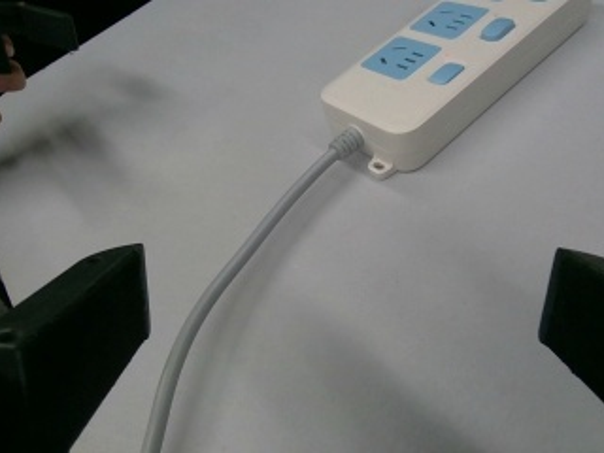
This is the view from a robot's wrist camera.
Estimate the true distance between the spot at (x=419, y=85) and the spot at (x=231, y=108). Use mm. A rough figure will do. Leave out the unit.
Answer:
152
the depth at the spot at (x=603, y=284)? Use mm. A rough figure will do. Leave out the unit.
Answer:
75
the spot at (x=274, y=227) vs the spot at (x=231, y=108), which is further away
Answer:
spot at (x=231, y=108)
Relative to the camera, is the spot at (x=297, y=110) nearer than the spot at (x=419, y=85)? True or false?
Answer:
false
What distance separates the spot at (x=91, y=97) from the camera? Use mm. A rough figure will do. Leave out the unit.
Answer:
407
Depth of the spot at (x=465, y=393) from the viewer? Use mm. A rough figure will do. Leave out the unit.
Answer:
147
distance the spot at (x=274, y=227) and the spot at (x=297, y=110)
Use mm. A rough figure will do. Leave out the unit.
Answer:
101
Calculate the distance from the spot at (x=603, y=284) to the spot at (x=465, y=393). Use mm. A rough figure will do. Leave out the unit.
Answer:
87
